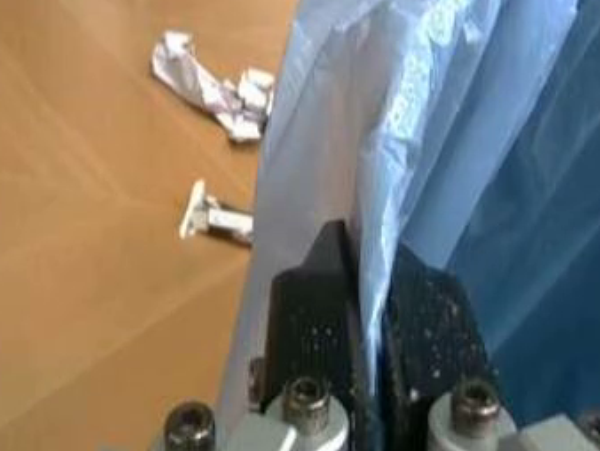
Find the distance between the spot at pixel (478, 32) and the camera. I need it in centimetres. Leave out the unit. 12.7
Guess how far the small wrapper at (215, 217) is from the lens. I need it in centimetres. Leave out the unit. 68.2
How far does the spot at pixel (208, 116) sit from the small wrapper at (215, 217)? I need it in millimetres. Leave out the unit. 204
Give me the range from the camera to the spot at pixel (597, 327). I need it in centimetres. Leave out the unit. 22.0
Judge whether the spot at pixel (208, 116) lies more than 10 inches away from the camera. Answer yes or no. yes
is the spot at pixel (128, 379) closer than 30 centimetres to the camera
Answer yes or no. no
